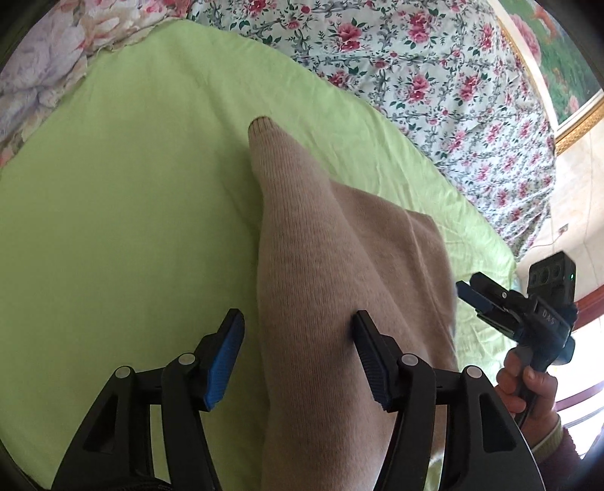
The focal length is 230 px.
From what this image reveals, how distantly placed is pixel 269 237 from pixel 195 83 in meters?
0.203

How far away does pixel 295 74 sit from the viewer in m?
0.251

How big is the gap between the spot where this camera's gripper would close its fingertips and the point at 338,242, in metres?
0.050

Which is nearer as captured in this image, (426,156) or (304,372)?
(304,372)

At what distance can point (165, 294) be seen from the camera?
13.8 cm

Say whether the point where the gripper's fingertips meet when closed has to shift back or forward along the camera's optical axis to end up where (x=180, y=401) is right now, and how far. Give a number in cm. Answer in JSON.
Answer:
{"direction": "back", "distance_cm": 7.5}

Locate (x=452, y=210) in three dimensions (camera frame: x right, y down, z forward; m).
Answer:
(0.328, -0.090, 0.407)

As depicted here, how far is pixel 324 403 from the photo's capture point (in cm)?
9.8

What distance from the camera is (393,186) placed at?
0.317 m

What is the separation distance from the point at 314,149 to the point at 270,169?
4.64 inches

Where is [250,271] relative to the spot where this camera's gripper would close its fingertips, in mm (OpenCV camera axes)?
(-36, -21, 45)

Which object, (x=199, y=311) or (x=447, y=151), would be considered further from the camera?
(x=447, y=151)

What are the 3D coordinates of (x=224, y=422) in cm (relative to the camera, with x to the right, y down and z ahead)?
(-5.1, 11.7, 12.4)

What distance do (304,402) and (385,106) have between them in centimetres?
41.8

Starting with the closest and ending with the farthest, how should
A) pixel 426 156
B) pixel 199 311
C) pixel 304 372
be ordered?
pixel 304 372, pixel 199 311, pixel 426 156

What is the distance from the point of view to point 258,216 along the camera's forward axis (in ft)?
0.633

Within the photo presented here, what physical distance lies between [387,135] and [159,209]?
13.64 inches

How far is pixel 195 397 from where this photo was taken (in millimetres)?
61

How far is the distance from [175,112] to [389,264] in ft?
0.809

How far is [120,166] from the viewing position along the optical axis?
137mm

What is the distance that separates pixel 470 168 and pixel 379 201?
1.274 ft

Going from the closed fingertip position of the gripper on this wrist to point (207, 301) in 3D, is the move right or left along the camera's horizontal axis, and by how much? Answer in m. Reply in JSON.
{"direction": "left", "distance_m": 0.063}

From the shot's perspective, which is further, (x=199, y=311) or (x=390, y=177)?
(x=390, y=177)

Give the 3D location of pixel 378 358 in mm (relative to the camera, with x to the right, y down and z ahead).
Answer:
(32, 42, 82)

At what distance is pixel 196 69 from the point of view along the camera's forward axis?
0.184 meters

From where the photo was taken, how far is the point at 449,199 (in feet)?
1.317

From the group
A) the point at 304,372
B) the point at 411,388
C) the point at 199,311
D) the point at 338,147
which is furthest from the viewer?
the point at 338,147
